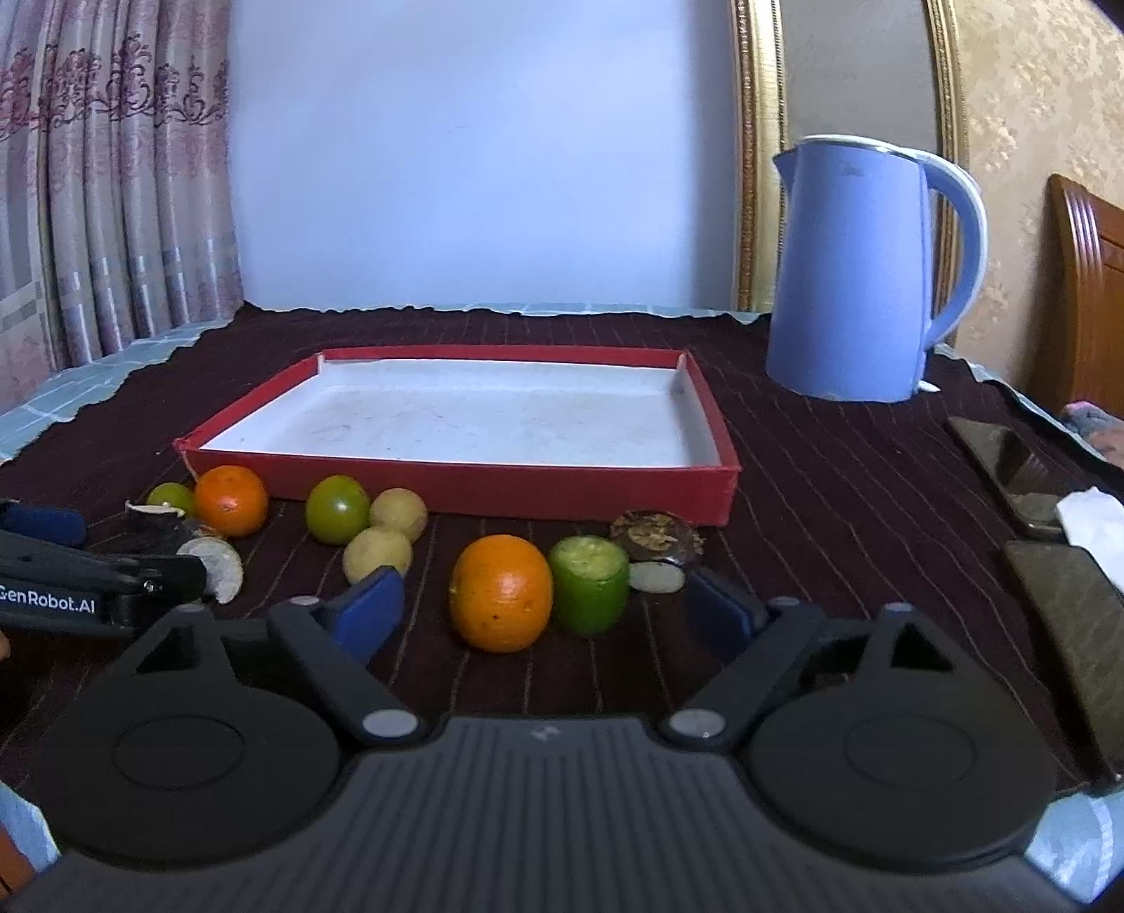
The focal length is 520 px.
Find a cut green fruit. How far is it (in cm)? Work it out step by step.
Location: (587, 565)
Edge pixels: (588, 536), (588, 636)
Apparent size = 636 − 536 = 100 px
Real size ≈ 3.8 cm
Distance = focal length × real size ÷ apparent size = 520 × 3.8 ÷ 100 = 19.8 cm
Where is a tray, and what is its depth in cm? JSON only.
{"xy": [525, 432], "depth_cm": 34.2}
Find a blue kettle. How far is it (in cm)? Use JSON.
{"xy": [852, 324], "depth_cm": 36.3}
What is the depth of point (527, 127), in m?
0.854
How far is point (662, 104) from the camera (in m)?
0.770
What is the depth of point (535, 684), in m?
0.163
